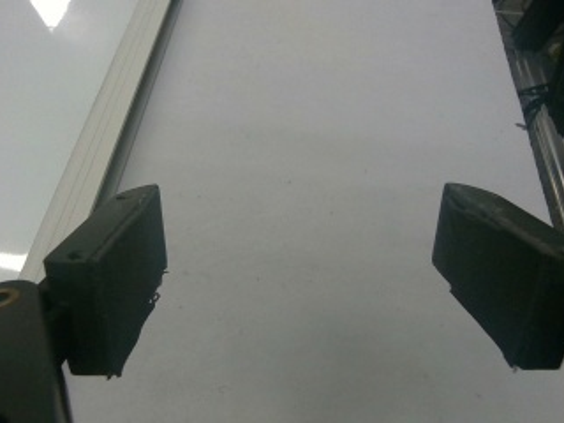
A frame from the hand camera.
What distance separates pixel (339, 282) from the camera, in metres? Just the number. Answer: 0.15
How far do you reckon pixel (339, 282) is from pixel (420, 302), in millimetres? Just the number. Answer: 31
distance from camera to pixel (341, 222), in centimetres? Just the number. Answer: 16
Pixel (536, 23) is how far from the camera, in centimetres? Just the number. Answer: 103
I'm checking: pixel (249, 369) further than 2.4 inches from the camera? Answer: yes
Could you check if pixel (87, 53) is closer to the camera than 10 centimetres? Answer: no
